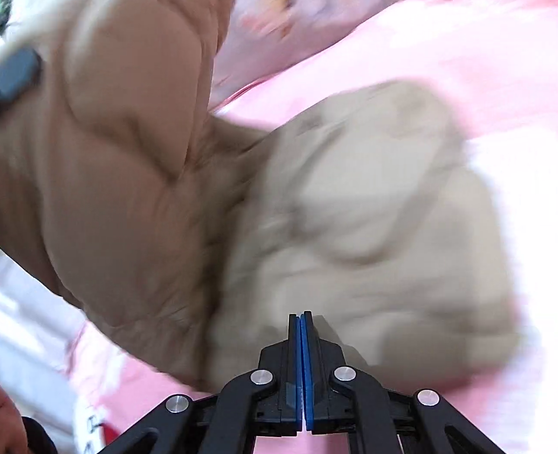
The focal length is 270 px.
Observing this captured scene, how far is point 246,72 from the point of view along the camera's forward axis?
722mm

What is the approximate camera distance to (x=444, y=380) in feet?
0.34

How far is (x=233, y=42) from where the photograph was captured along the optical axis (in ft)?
2.00

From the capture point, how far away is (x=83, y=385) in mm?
447

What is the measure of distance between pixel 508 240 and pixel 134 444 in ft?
0.65

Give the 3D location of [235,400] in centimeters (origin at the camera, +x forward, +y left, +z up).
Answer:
(6.0, 1.2, -4.6)

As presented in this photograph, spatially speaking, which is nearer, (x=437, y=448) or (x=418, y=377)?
(x=437, y=448)

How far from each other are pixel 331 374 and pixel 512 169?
192 millimetres

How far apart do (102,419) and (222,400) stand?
1.595ft

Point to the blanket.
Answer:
[508,73]

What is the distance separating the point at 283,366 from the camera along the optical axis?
0.08 m

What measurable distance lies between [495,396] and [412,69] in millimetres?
394

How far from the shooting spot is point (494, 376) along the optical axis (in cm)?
8.8

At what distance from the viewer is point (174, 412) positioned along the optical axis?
0.178 ft

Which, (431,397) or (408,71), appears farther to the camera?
(408,71)

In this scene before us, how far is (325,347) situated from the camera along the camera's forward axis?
0.09m

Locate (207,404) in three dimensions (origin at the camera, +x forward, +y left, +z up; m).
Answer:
(0.064, 0.022, -0.051)

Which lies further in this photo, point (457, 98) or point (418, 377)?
point (457, 98)
